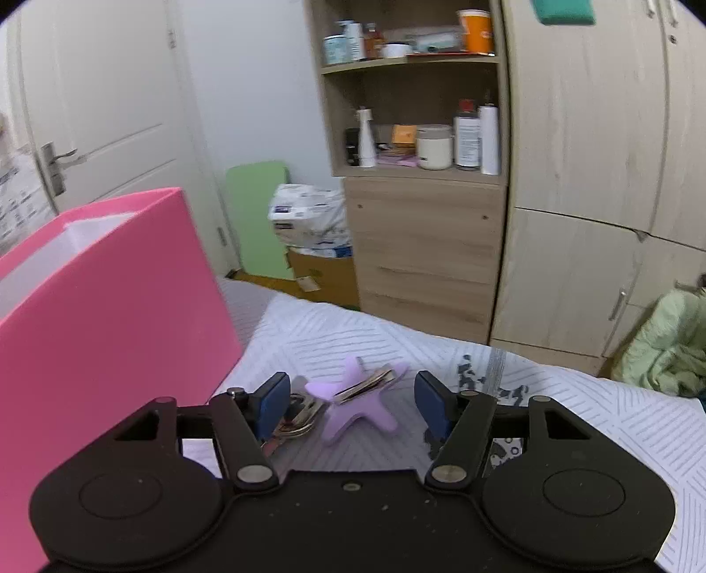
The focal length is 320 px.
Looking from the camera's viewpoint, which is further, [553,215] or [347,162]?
[347,162]

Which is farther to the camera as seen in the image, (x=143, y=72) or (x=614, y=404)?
(x=143, y=72)

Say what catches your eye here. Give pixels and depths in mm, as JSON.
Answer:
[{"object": "purple star-shaped hair clip", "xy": [357, 401], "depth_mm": 161}]

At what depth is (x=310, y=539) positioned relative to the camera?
43 millimetres

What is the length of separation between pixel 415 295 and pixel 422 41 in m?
0.804

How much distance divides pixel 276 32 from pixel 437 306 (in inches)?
49.92

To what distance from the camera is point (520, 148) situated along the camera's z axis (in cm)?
63.6

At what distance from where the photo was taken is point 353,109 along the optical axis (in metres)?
0.936

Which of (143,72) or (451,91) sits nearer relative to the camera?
(451,91)

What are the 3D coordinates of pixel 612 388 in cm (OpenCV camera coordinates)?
(15.4, 5.0, 14.3)

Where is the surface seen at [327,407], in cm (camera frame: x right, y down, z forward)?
(-1.2, 5.5, 16.7)

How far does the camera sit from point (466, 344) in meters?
0.192

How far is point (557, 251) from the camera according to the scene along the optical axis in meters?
0.738

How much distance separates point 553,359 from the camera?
938mm

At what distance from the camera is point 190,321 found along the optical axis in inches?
6.21

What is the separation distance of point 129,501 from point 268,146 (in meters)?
1.568

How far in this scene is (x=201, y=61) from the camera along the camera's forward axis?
1153 mm

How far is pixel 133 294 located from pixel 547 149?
2.667ft
